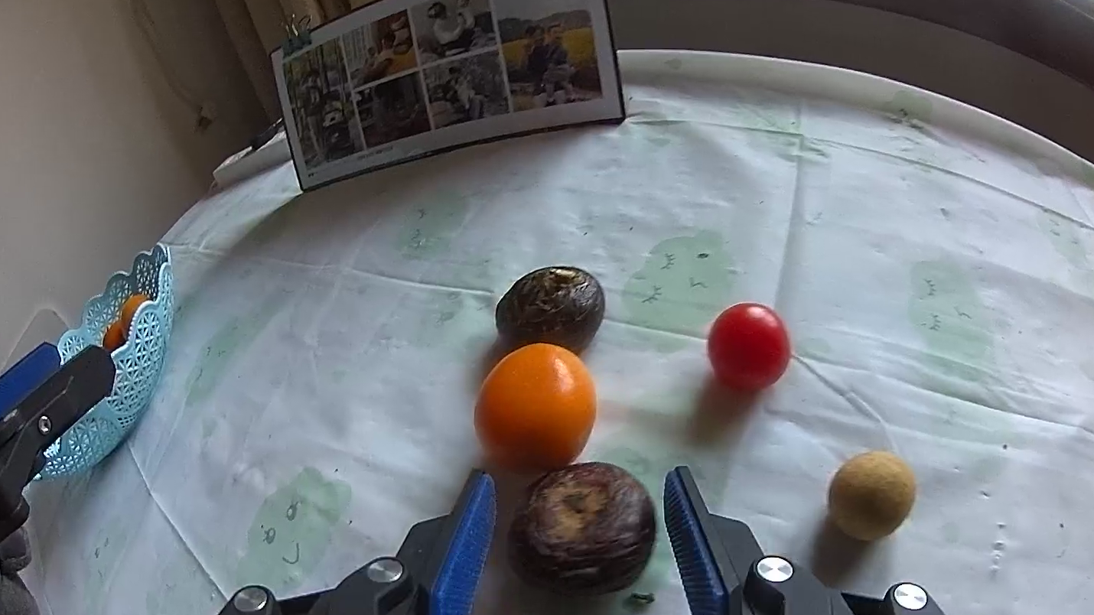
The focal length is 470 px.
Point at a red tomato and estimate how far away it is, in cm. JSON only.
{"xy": [747, 343], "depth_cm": 14.2}
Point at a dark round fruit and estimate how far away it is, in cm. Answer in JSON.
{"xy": [581, 533], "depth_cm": 11.1}
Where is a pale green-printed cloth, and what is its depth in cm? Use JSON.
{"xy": [934, 202], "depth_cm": 20.1}
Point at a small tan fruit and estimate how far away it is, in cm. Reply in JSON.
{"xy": [874, 485], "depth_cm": 10.4}
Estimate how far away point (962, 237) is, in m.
0.182
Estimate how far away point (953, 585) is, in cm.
9.4
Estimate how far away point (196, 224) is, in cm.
41.1
